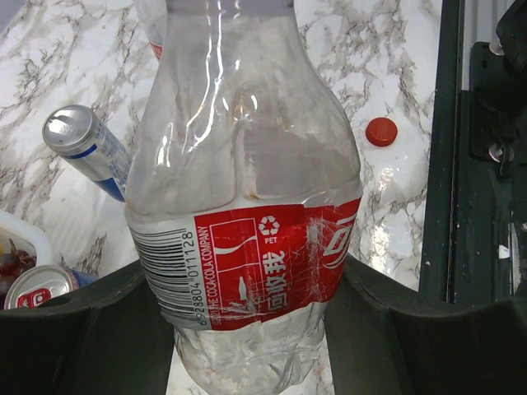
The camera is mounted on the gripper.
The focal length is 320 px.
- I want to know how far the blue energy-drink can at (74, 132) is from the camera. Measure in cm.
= 29.2
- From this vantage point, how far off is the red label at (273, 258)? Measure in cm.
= 7.4
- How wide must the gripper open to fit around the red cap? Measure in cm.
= 4.1
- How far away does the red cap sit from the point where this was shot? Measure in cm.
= 42.3
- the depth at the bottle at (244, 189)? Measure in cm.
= 7.1
